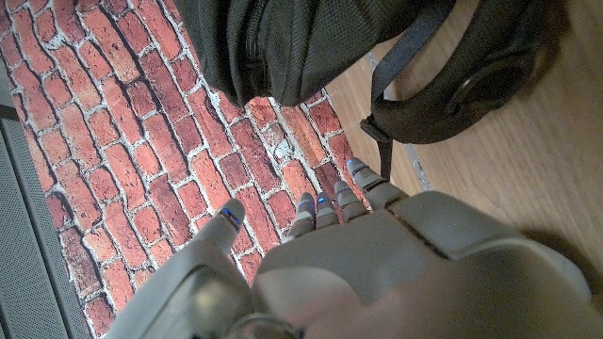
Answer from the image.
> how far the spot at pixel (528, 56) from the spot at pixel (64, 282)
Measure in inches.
Looks like 68.1 inches.
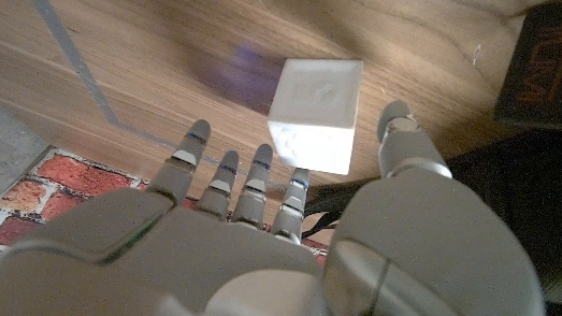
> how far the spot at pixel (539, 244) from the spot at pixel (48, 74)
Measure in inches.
Looks like 18.0 inches.
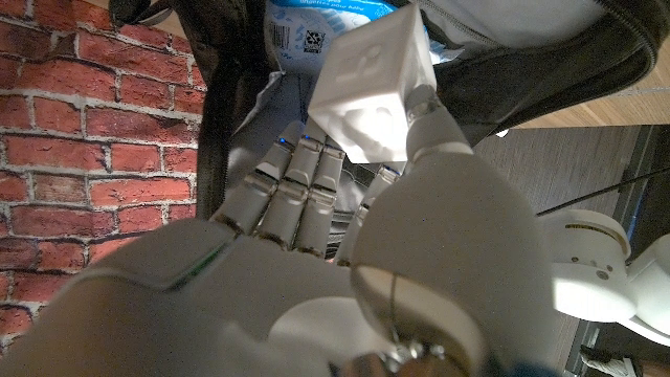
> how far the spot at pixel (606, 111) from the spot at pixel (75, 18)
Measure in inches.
Looks like 41.5 inches.
